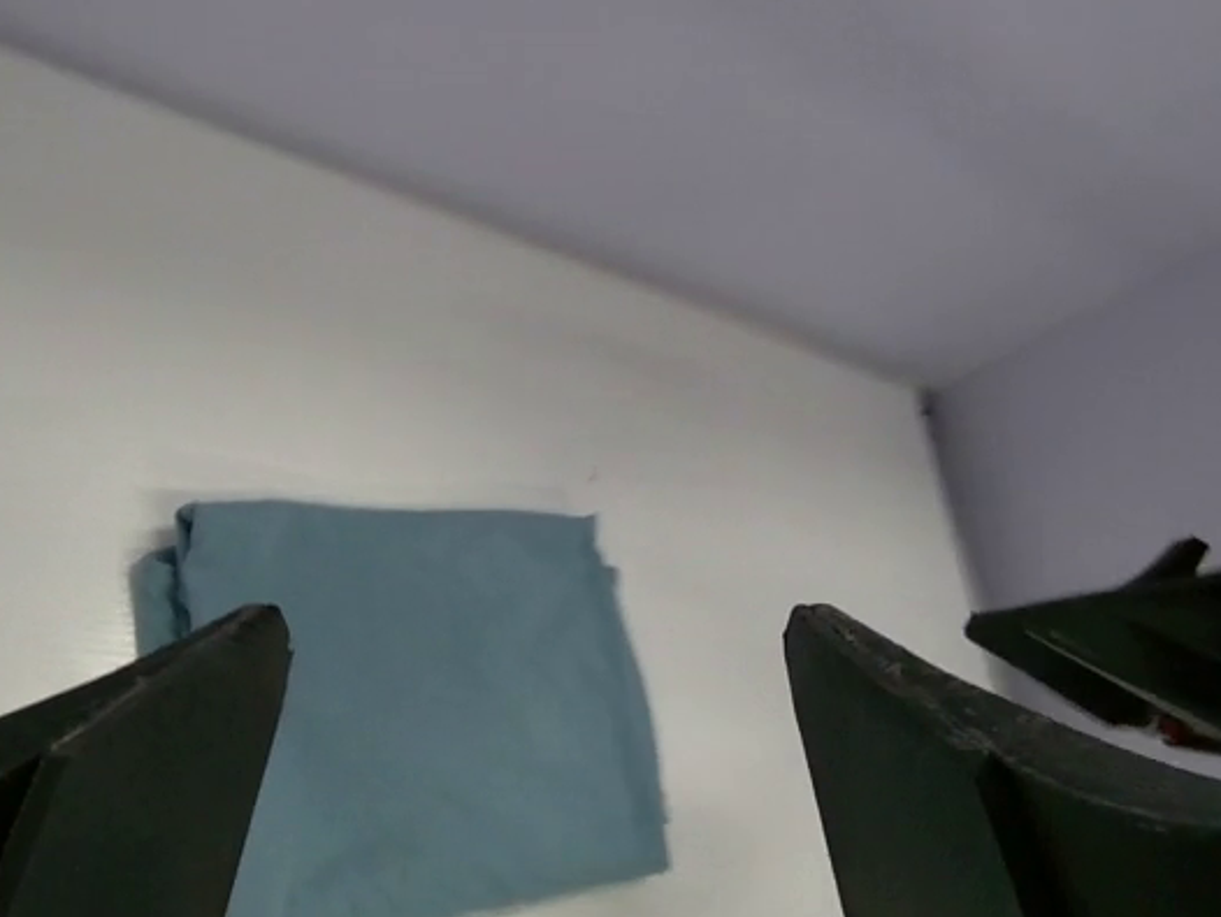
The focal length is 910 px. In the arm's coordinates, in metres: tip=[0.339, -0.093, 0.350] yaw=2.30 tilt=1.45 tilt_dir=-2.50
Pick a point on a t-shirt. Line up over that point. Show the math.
T-shirt: pixel (409, 695)
Where the gripper would land: (124, 886)
Error right in the image ≈ 0.121 m
Error up in the image ≈ 0.109 m
Image right, in the arm's axes = (cos(yaw), sin(yaw)) = (cos(2.30), sin(2.30)) = (-0.666, 0.746)
Image up, in the arm's axes = (-sin(yaw), cos(yaw)) = (-0.746, -0.666)
Move = error right × image right + error up × image up = 0.121 × (-0.666, 0.746) + 0.109 × (-0.746, -0.666) = (-0.162, 0.018) m
Goal = tip + move = (0.339, -0.093) + (-0.162, 0.018) = (0.177, -0.075) m
Length of the move = √((-0.162)² + 0.018²) = 0.163 m
Lined up before moving (within 0.02 m)? 0.163 ≥ 0.02, so no
